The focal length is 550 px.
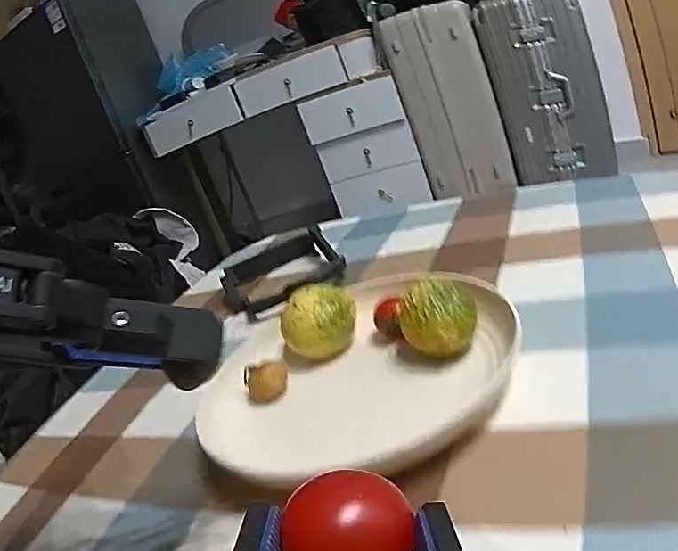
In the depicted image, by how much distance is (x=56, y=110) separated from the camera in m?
2.189

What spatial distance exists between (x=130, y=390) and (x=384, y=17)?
191.6cm

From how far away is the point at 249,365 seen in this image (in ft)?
1.188

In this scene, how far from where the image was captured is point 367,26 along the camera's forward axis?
2.049 m

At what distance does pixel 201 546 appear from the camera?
0.255 metres

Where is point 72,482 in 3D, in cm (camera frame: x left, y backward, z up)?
(20.7, -36.3, -15.0)

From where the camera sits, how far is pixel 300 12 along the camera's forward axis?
81.27 inches

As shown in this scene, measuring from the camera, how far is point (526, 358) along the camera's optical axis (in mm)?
314

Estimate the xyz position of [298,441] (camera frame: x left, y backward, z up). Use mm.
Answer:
(24, -309, -97)

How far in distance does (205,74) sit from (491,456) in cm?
236.9

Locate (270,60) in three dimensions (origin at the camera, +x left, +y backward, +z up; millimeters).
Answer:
(286, -2199, 928)

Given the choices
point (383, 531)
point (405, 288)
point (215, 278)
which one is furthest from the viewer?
point (215, 278)

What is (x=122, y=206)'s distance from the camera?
227.1 centimetres

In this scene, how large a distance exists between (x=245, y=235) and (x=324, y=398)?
7.898ft

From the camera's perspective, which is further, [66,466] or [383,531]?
[66,466]

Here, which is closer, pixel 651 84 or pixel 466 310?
pixel 466 310

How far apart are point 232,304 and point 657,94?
2.555 meters

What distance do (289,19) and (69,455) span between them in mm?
2241

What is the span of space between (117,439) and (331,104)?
73.68 inches

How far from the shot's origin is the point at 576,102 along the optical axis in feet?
6.205

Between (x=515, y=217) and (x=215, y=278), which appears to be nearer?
(x=515, y=217)

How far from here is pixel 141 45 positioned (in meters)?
2.437

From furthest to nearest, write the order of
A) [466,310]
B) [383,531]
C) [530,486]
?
[466,310] → [530,486] → [383,531]
